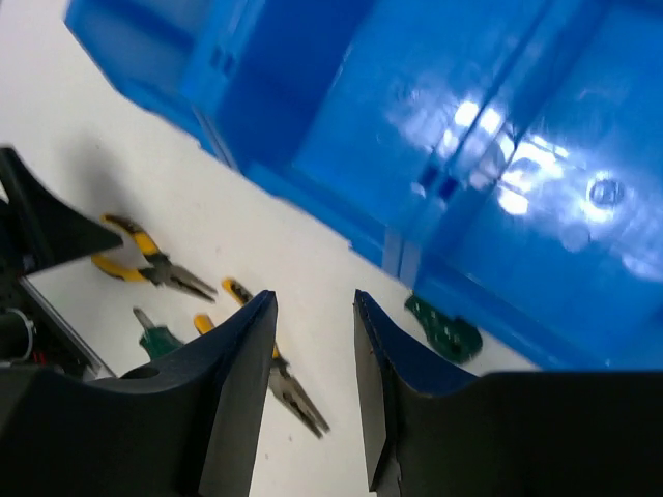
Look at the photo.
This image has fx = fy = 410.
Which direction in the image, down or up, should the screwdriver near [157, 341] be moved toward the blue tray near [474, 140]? up
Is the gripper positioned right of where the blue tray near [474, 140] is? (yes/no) no
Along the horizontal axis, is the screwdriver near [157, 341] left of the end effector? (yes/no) yes
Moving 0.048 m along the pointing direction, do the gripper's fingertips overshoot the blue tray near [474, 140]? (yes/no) no
